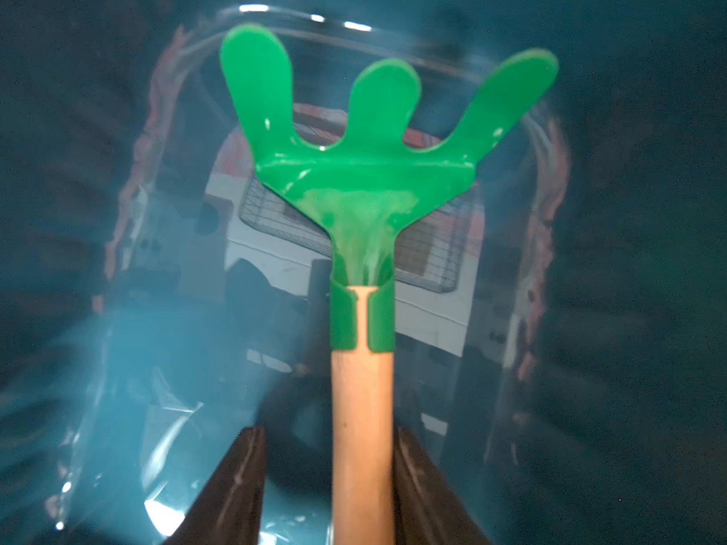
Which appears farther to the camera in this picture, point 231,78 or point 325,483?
point 325,483

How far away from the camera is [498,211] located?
0.117 m

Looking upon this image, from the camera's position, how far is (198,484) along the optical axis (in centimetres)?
10.2

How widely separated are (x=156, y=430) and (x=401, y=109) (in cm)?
12.7

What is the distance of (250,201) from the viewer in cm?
10.5

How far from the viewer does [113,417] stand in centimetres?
9.9

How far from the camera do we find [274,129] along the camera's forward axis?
89 mm

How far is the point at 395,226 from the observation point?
0.300 ft

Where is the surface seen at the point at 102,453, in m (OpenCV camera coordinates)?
(-0.091, 0.059, 0.098)

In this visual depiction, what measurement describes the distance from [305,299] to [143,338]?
0.191 ft

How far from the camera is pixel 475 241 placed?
11.6 centimetres

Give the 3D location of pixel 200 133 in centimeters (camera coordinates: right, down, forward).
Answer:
(-5.8, -4.6, 10.2)

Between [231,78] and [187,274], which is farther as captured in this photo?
[187,274]

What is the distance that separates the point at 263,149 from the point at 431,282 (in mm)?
71

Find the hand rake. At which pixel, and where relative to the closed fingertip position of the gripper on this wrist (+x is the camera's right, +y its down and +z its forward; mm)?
(365, 179), offset (9, -77, -1)

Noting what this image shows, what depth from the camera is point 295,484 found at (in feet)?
0.325

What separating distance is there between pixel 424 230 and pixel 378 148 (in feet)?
0.111
